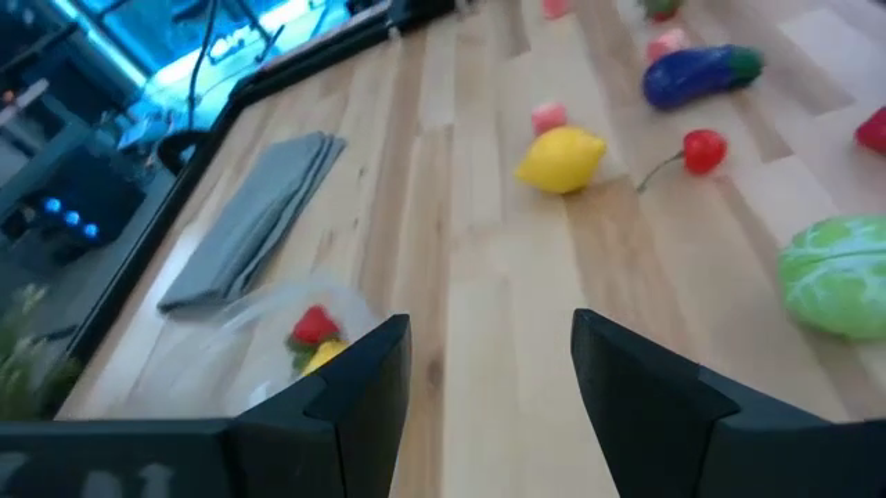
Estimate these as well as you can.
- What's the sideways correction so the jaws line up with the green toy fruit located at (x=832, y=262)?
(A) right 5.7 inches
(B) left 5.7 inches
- (A) right 5.7 inches
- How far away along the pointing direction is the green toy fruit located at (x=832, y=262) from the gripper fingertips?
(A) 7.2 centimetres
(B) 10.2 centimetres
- (A) 7.2 centimetres
